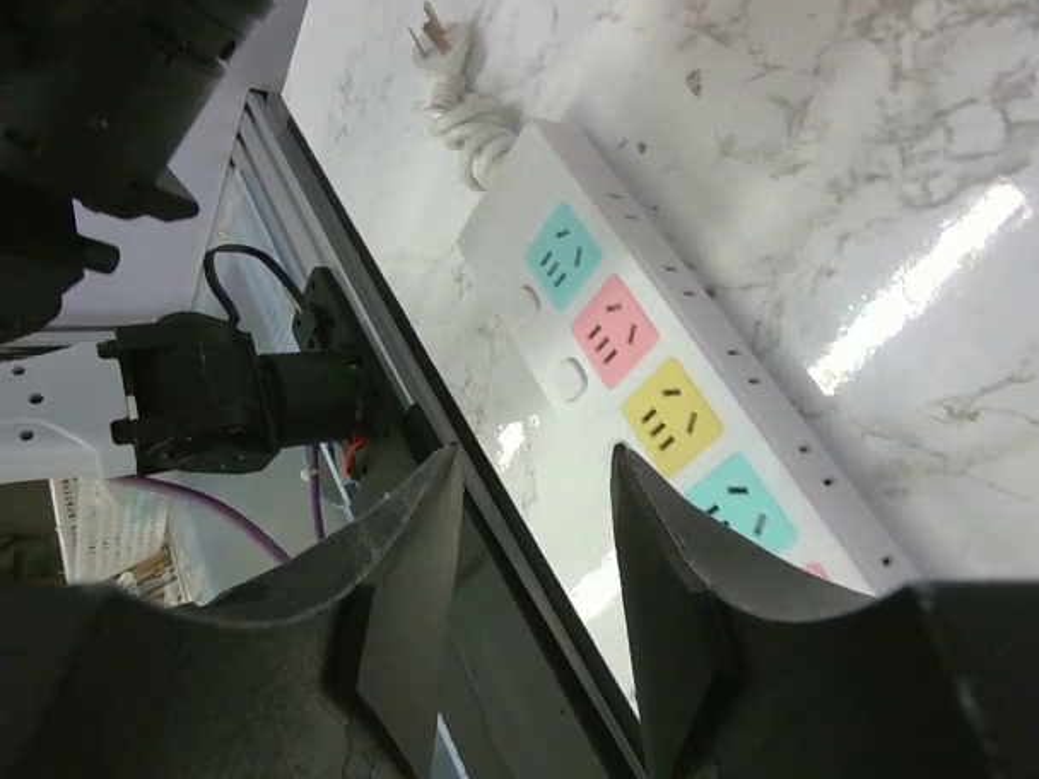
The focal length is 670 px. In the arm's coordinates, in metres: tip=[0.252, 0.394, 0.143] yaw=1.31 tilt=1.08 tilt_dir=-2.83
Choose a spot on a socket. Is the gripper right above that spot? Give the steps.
Socket: at (617, 335)
Where the gripper would land: (760, 425)
Error right in the image ≈ -0.058 m
Error up in the image ≈ 0.032 m
Image right, in the arm's axes = (cos(yaw), sin(yaw)) = (cos(1.31), sin(1.31)) = (0.258, 0.966)
Image up, in the arm's axes = (-sin(yaw), cos(yaw)) = (-0.966, 0.258)
Move = error right × image right + error up × image up = -0.058 × (0.258, 0.966) + 0.032 × (-0.966, 0.258) = (-0.046, -0.048) m
New position = tip + move = (0.252, 0.394) + (-0.046, -0.048) = (0.206, 0.346) m
Distance to move = √((-0.046)² + (-0.048)²) = 0.066 m
Lined up (within 0.02 m)? 0.066 ≥ 0.02, so no
